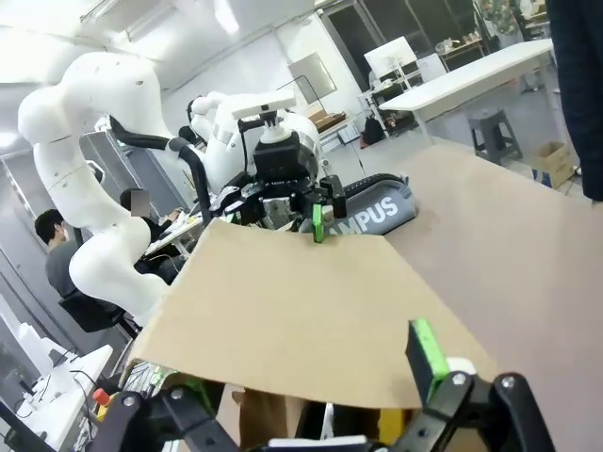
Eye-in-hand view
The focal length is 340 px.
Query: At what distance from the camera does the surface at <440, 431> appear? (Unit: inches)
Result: Approximately 3.0 in.
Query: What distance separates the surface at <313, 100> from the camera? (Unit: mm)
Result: Approximately 5290 mm.
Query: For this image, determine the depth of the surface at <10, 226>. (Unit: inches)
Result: Approximately 99.0 in.
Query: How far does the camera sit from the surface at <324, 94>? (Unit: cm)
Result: Approximately 524.0 cm.
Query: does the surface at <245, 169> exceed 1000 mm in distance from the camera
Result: No.
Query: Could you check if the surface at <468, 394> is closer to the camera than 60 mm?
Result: No.
